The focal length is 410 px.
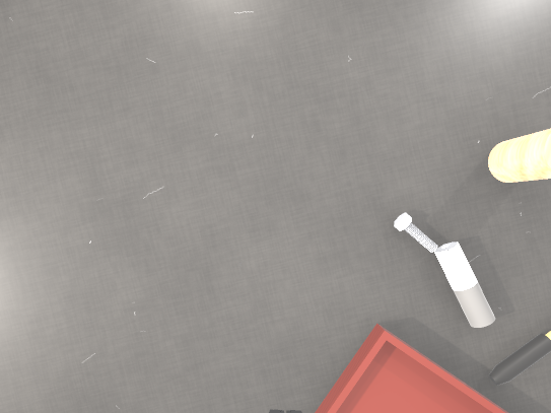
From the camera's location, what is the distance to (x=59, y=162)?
24.3 centimetres

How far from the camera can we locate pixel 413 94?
0.826 feet

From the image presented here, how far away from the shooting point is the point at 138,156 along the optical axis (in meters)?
0.245

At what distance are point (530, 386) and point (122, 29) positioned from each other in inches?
12.92

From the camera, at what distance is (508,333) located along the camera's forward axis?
254 millimetres

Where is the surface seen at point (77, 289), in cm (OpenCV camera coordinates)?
(-12.0, 5.0, 24.3)

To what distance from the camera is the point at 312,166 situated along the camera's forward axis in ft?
0.818

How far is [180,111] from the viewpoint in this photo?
9.70 inches

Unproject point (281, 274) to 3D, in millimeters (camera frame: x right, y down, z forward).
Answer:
(4, 41, 248)

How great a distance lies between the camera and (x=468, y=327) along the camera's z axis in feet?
0.829

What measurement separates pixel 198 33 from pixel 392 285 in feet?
0.627

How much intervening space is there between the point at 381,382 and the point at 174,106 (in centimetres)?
20.8

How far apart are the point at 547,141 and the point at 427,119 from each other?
0.066 m

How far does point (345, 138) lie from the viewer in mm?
250
